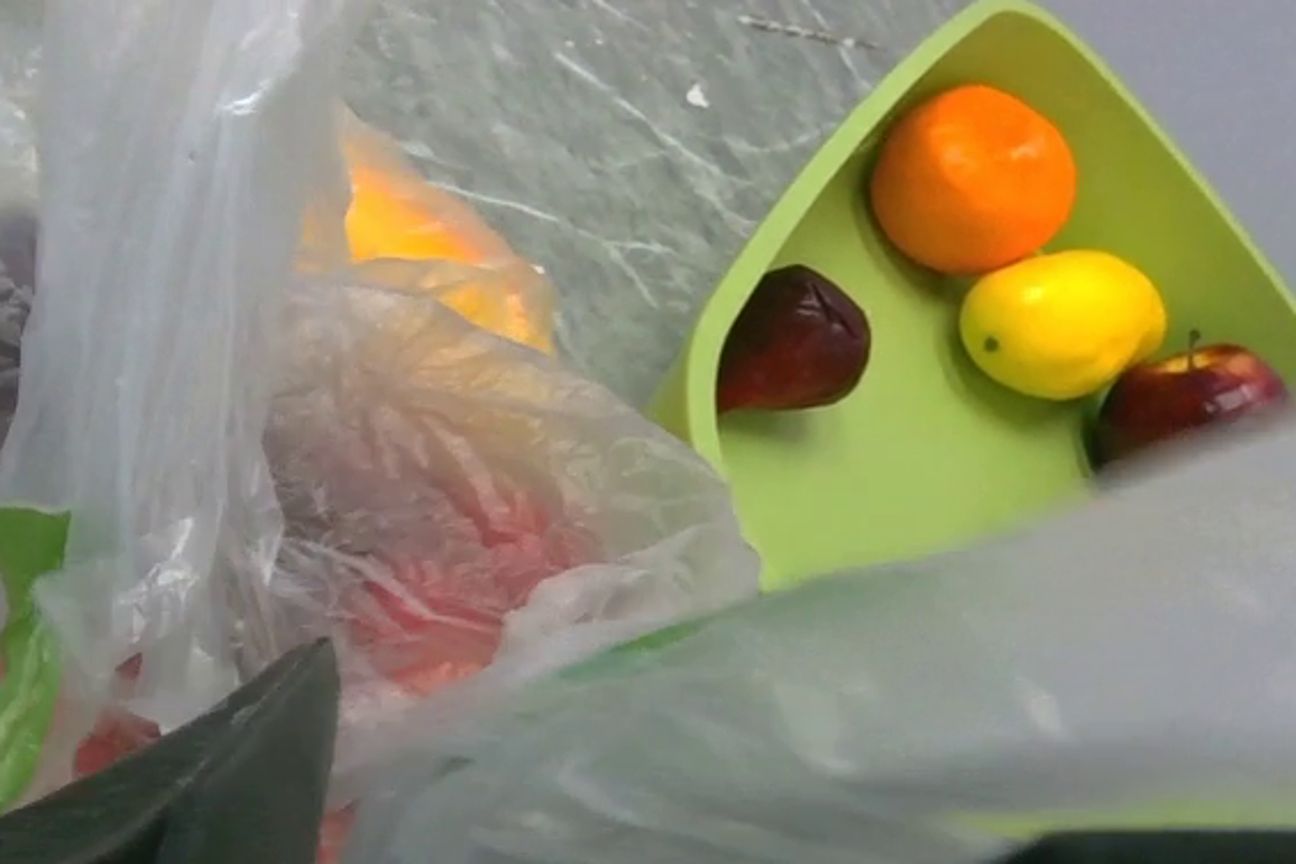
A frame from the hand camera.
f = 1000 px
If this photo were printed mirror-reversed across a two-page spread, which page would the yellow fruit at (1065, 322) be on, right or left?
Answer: left
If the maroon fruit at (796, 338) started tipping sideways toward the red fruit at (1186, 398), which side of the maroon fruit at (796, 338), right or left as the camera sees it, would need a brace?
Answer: right
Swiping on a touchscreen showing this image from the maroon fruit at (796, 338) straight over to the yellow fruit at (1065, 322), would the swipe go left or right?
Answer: right
